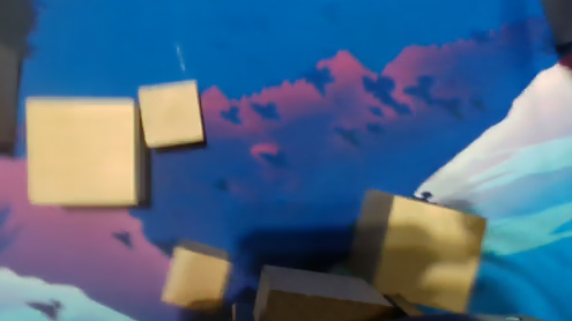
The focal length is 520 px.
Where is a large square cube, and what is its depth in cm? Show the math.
Pixel: (87, 168)
Opposite edges: (28, 152), (145, 152)
Size in pixels = 145 − 28 = 117 px
Real size ≈ 5.5 cm
Depth = focal length × real size / size in pixels = 520 × 5.5 / 117 = 24.4 cm
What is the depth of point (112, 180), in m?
0.251
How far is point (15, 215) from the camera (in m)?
0.298
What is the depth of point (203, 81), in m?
0.295
